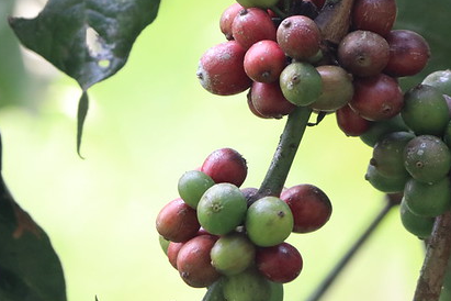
camera-to-cluster of coffee cherries located at x=300, y=42 distance ... 33.6 cm
